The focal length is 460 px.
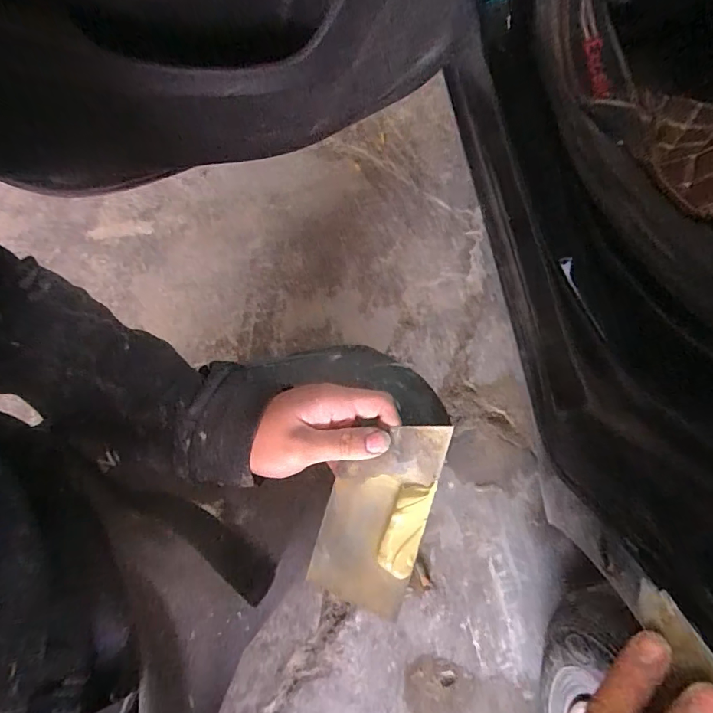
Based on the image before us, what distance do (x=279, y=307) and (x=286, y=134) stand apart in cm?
44.9

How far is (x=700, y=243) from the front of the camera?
0.441m

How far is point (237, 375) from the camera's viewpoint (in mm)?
380

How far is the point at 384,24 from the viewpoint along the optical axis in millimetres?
432

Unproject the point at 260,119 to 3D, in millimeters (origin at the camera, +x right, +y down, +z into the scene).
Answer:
(-93, -228, 442)

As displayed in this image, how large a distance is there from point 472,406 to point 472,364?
3.28 inches

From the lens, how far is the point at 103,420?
0.378 metres

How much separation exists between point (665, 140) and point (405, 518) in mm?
511

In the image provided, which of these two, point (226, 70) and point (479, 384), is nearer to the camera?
point (226, 70)

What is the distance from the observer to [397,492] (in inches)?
13.41

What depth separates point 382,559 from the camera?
0.333 m

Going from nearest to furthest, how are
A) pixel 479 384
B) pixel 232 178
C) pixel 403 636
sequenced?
pixel 403 636
pixel 479 384
pixel 232 178

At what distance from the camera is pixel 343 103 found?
470 millimetres

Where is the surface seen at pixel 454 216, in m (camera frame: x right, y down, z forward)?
(0.210, -0.300, 0.984)

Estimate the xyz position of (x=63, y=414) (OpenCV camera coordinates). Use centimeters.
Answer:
(-24.7, 4.9, 38.7)

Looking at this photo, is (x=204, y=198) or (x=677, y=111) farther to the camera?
(x=204, y=198)

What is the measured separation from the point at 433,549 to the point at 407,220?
649 mm

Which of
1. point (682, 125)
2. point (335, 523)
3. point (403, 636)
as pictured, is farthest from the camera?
point (403, 636)

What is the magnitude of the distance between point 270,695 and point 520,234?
722 mm

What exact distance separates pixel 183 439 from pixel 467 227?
0.808 metres

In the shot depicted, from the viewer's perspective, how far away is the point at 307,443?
1.071 ft

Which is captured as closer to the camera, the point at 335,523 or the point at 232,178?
the point at 335,523

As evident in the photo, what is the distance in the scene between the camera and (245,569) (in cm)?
38.5
